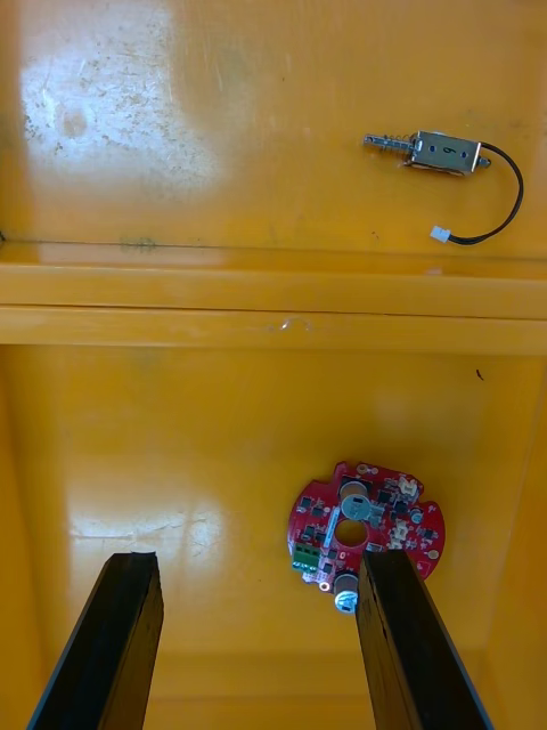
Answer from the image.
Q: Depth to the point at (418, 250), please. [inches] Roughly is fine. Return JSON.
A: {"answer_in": 9}
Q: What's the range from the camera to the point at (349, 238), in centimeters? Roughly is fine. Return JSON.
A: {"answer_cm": 23}
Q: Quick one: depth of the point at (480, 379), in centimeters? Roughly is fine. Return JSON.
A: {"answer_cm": 25}
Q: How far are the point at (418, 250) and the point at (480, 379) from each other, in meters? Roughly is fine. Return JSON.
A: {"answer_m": 0.08}
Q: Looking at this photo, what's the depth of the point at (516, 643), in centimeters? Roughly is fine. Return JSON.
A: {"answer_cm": 28}
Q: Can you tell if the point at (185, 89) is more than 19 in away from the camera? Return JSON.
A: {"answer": false}
